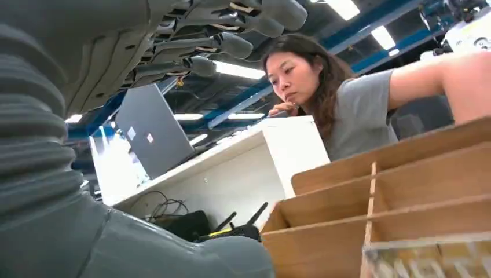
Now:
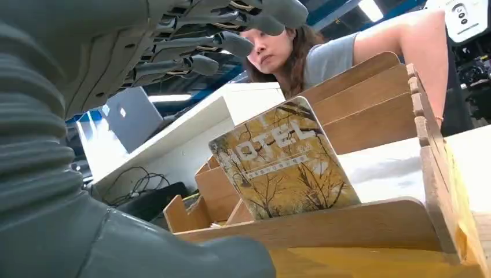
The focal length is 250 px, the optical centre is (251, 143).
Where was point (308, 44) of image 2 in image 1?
[336, 79]
